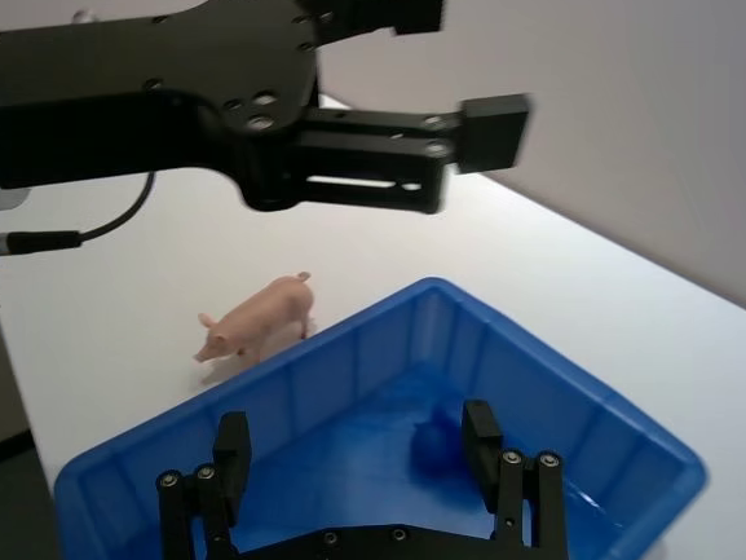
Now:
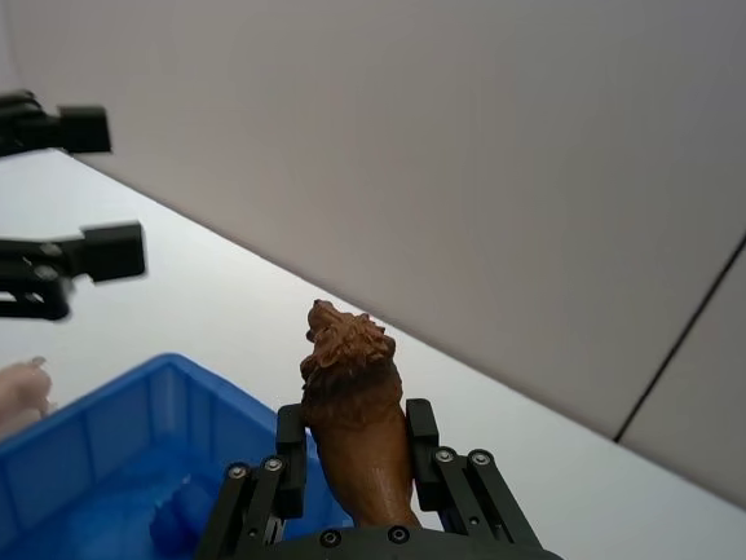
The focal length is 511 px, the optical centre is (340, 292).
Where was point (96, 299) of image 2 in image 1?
[340, 222]
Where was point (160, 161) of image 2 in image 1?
[397, 83]
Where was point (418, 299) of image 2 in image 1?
[712, 240]
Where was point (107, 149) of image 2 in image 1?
[436, 29]
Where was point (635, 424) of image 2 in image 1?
out of view
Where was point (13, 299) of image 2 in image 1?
[387, 185]
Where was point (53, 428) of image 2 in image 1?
[331, 341]
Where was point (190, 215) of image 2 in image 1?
hidden
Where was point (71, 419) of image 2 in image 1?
[346, 335]
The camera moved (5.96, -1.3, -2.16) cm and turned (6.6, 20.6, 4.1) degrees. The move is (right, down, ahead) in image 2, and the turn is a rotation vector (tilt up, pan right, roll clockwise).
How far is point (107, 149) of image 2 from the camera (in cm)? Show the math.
In image 1: (436, 29)
Lens distortion: small
Corrected for the turn = (436, 29) rotated by (-6.6, -20.6, -4.1) degrees = (234, 100)
Parallax in x = 234 − 107 = 127 px
Pixels from centre = 234 − 340 = -106 px
Depth = (focal length × move right − pixels from centre × move ahead) / parallax = (511 × 5.96 − (-106) × (-2.16)) / 127 = (3045.56 − 228.96) / 127 = 2816.6 / 127 = 22.2 cm
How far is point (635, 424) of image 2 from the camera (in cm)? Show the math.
In image 1: out of view, so can't triangulate
Estimated depth ≈ 43.7 cm
